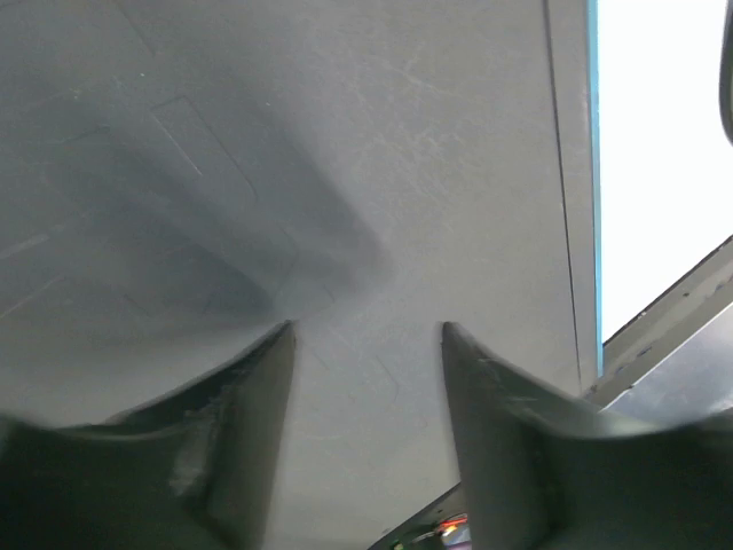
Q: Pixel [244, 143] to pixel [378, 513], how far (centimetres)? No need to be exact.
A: 26 cm.
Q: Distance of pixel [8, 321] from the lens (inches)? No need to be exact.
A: 5 in.
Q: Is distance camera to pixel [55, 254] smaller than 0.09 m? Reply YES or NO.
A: NO.
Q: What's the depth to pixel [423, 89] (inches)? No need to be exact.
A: 5 in.
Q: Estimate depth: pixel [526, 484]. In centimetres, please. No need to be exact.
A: 7 cm.
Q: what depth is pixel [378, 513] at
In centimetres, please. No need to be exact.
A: 30 cm.
